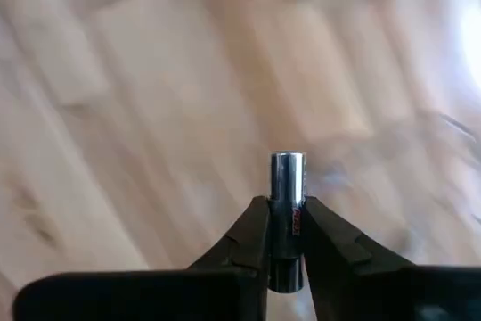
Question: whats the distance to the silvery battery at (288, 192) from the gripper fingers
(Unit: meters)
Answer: 0.015 meters

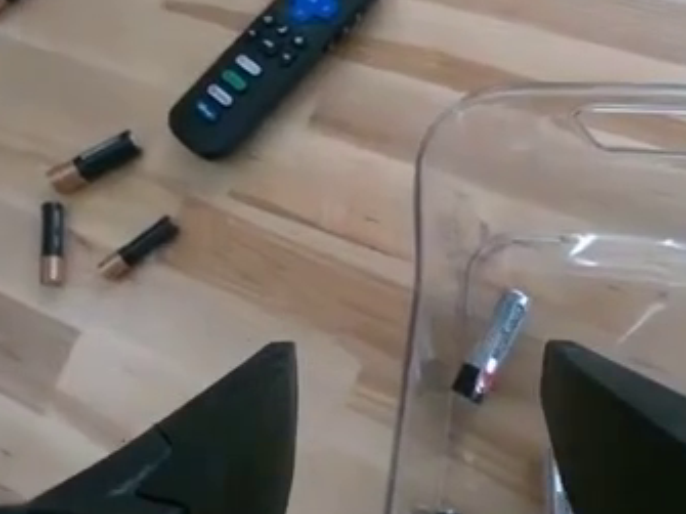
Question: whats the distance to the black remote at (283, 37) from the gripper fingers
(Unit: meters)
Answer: 0.263 meters

